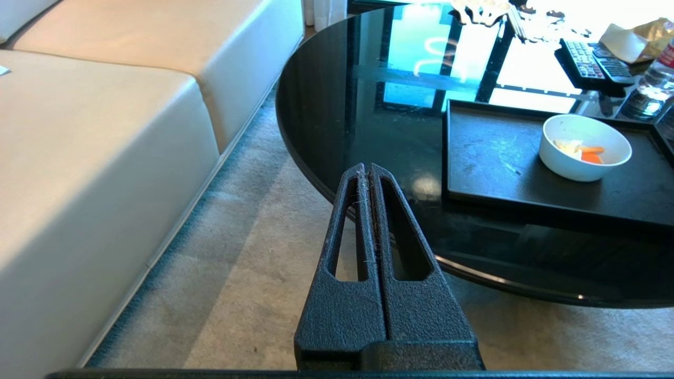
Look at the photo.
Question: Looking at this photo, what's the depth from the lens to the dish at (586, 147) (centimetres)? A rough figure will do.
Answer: About 55 cm

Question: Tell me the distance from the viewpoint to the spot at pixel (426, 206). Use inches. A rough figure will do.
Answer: About 19 in

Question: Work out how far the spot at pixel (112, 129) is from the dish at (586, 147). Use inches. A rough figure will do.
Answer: About 33 in

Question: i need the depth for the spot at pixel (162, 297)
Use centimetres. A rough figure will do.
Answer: About 87 cm

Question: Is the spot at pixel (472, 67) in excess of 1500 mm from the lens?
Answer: No

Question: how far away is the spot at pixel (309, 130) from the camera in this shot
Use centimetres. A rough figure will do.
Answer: About 60 cm

